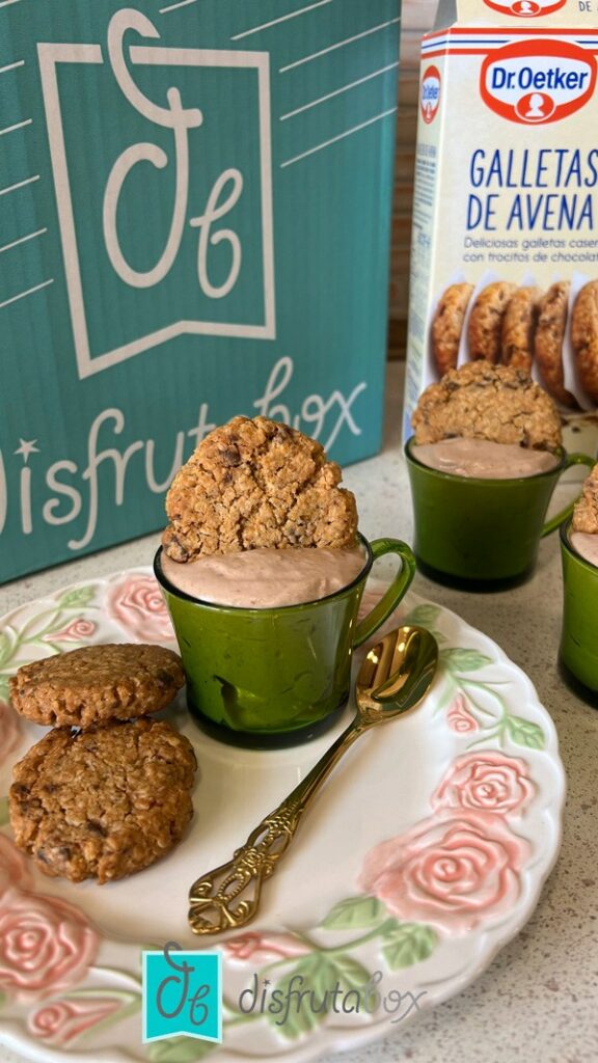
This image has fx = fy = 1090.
Which one's nearer, the spoon bowl at (396,674) or the ornate spoon handle at (261,851)?
a. the ornate spoon handle
b. the spoon bowl
a. the ornate spoon handle
What's the camera's distance to the gold spoon at (275,833)?
a. 111mm
b. 184mm
c. 304mm
c. 304mm
For this image, determine the depth of the oatmeal cookie at (257,493).
a. 674mm
b. 337mm
b. 337mm
